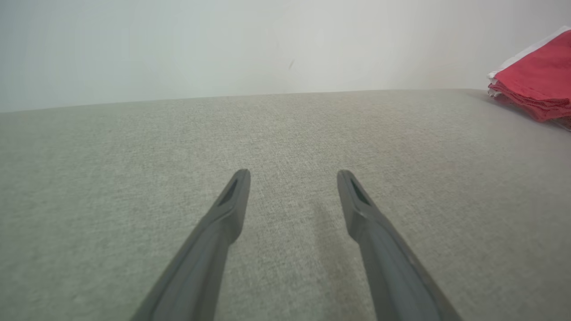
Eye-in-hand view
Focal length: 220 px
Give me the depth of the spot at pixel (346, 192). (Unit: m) 0.095
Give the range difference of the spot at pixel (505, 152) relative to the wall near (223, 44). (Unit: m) -0.206
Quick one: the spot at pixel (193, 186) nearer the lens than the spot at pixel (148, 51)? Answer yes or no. yes
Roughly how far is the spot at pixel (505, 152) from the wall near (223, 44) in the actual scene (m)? 0.442
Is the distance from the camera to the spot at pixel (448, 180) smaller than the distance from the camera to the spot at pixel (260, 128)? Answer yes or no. yes
